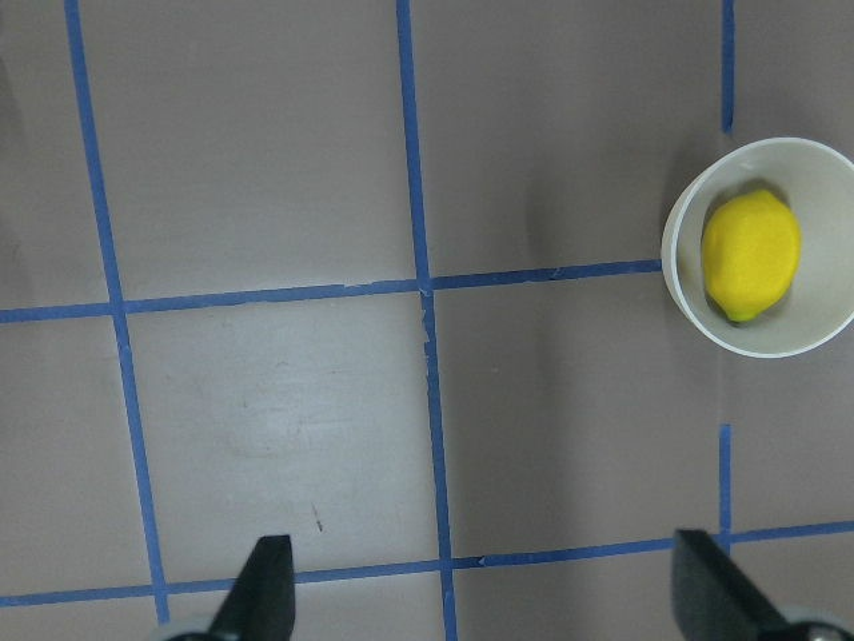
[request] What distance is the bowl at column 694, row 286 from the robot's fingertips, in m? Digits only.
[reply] 0.397
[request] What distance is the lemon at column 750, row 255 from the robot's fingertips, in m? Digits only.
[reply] 0.366
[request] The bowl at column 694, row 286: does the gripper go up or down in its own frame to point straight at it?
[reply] up
